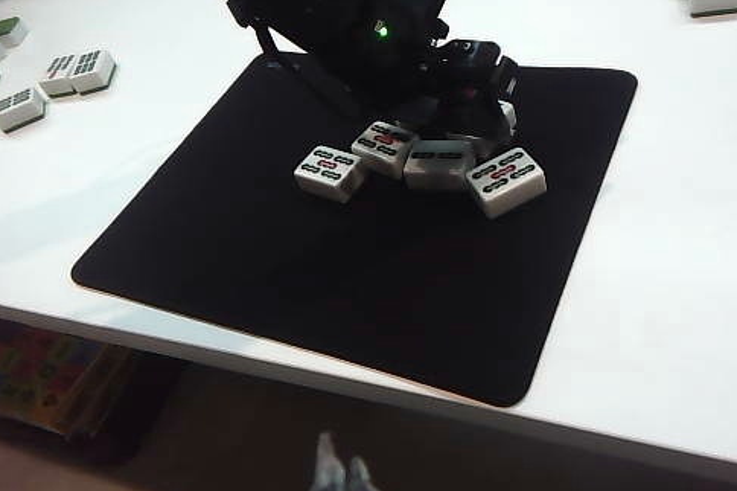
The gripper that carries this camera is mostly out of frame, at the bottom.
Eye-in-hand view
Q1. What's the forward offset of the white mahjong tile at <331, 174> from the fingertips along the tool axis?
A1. 14.8 in.

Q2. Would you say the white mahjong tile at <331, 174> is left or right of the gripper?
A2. Left.

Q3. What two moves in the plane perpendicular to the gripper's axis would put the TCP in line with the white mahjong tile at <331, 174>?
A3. 2.2 in left, then 6.2 in down.

